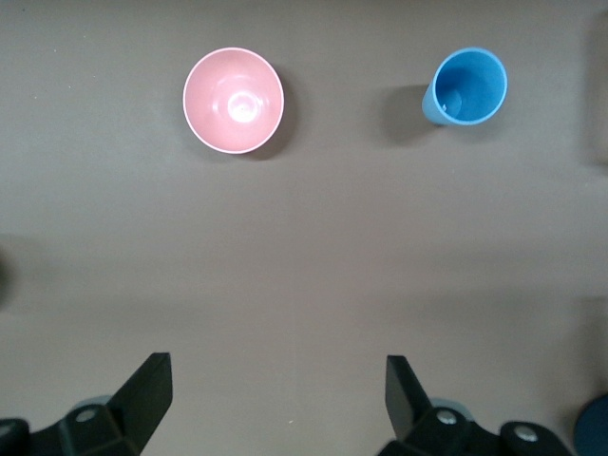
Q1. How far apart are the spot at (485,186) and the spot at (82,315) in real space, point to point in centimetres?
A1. 66.8

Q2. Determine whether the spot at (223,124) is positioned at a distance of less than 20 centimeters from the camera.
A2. no

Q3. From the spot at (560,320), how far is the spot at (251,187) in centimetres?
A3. 50.7

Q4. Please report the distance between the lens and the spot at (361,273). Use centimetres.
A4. 56.0

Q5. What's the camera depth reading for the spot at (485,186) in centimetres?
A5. 52.9

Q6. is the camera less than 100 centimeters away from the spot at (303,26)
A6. yes

